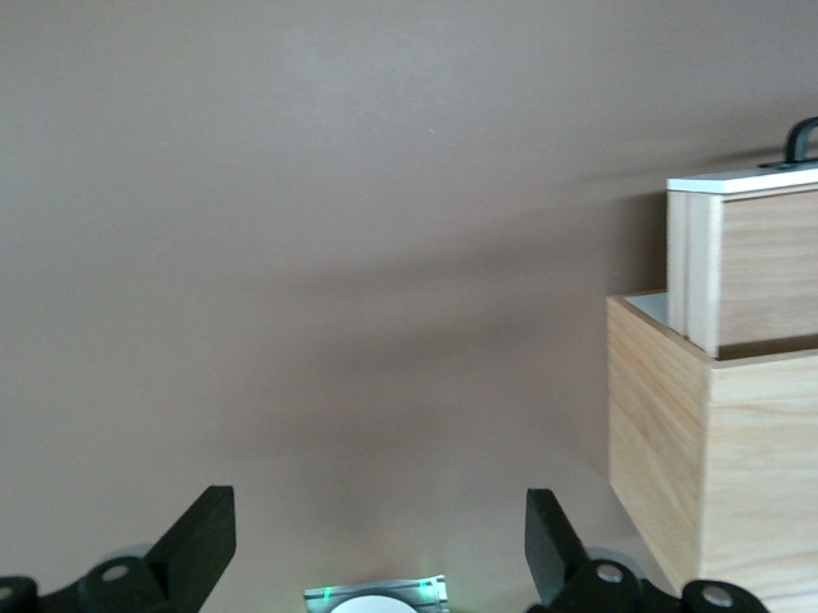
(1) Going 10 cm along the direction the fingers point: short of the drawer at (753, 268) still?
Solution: Yes
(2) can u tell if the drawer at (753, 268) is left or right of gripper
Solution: right
